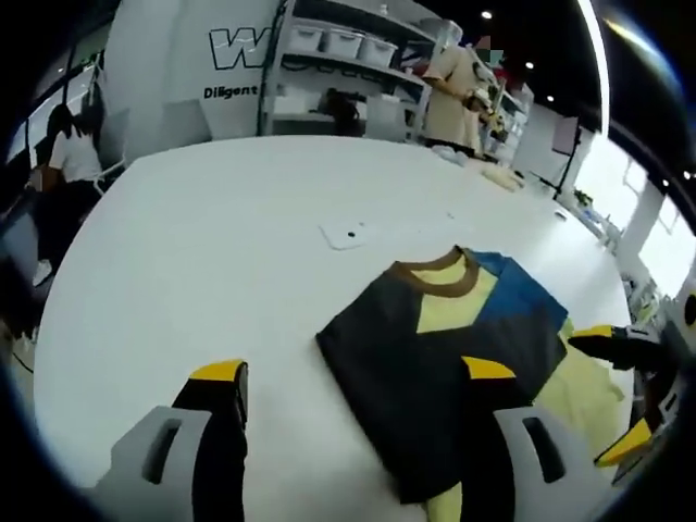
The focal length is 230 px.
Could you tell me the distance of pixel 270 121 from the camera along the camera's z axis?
1427 mm

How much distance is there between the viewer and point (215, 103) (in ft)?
4.885

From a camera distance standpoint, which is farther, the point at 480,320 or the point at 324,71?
the point at 324,71

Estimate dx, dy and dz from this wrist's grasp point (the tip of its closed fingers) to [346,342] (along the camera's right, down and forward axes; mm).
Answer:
(-3, 13, 51)

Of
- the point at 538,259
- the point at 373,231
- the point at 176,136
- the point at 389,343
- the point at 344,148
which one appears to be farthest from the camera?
the point at 176,136

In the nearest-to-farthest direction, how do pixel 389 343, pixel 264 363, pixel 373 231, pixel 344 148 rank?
pixel 264 363 < pixel 389 343 < pixel 373 231 < pixel 344 148

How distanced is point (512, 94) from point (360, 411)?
5.086m

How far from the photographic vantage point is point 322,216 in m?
0.316

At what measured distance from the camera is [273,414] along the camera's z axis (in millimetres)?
125

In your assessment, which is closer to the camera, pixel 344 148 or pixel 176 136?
pixel 344 148

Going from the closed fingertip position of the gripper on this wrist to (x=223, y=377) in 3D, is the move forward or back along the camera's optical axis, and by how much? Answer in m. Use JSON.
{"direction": "back", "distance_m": 0.042}

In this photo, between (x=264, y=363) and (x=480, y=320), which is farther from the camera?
(x=480, y=320)

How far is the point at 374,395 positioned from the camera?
0.144 meters

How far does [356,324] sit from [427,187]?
1.397 feet

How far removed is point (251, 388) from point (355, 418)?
76 mm

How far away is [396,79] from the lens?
2.125 m

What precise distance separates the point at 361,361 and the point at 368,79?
288.7 centimetres

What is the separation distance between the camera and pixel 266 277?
21.6 centimetres

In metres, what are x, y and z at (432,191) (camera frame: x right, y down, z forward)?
(0.179, -0.158, 0.489)

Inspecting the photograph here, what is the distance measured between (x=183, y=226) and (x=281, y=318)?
0.664 ft

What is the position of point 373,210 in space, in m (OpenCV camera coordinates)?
(0.032, -0.080, 0.359)

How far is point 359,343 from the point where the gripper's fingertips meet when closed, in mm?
55

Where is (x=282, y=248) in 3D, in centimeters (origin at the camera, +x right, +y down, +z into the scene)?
(-8.0, -1.5, 25.3)

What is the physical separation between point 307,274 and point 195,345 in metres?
0.129

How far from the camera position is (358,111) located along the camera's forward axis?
172.9 centimetres

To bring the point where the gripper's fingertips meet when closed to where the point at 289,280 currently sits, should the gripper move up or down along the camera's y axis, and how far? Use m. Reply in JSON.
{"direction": "up", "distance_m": 0.032}

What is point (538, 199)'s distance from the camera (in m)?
0.928
